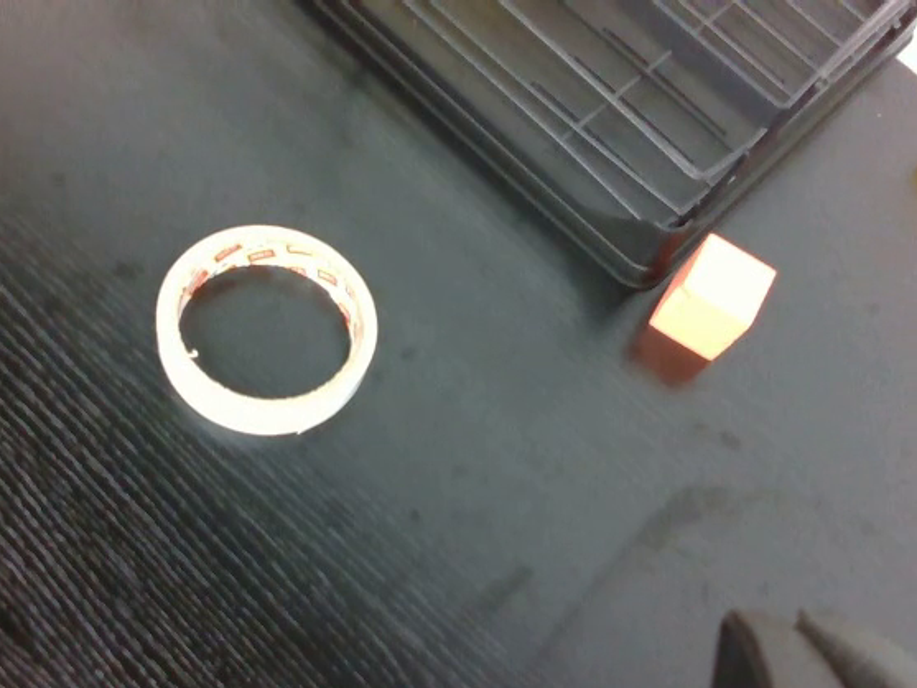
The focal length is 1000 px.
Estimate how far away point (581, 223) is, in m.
0.488
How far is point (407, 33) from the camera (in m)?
0.497
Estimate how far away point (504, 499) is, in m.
0.435
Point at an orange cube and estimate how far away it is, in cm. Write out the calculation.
Pixel: (710, 295)
Endpoints: (683, 348), (742, 251)
Size in the image = sqrt((742 - 683)^2 + (348 - 251)^2) = 114 px
Actual size: about 5.2 cm
Distance = focal length * actual size / size in the image = 1000 * 5.2 / 114 = 45.6 cm
